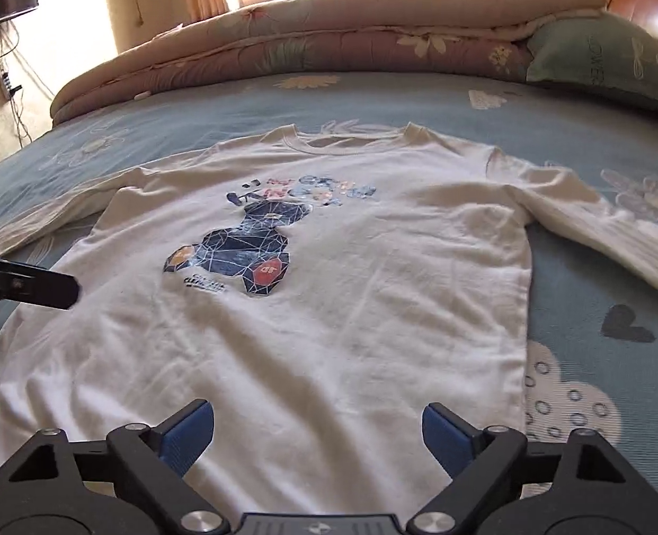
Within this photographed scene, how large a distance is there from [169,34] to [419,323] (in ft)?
4.008

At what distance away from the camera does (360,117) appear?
21.83 inches

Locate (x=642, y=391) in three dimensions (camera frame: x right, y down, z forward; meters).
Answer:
(0.181, 0.063, 0.165)

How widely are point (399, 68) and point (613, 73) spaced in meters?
0.494

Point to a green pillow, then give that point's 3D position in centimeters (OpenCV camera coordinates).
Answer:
[614,66], at (57.5, -43.2, 56.9)

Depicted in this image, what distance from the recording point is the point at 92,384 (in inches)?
8.14

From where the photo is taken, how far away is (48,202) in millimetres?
469

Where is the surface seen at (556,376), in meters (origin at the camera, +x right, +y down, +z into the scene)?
(0.126, 0.056, 0.186)

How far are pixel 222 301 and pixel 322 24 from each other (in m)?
0.893

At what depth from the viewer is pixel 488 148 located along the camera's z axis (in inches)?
16.11

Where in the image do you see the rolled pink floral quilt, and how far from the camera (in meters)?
(332, 43), 0.877 meters

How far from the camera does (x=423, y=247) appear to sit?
27.8cm

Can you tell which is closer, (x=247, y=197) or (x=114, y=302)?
(x=114, y=302)

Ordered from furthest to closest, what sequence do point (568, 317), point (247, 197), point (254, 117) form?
point (254, 117) → point (247, 197) → point (568, 317)

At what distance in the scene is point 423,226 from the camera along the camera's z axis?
0.982ft

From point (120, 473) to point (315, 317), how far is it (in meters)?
0.175

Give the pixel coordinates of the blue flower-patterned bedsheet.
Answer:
[651,428]

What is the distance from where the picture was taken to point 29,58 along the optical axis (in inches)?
54.56

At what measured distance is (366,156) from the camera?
42.0 centimetres

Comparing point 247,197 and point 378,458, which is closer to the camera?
point 378,458
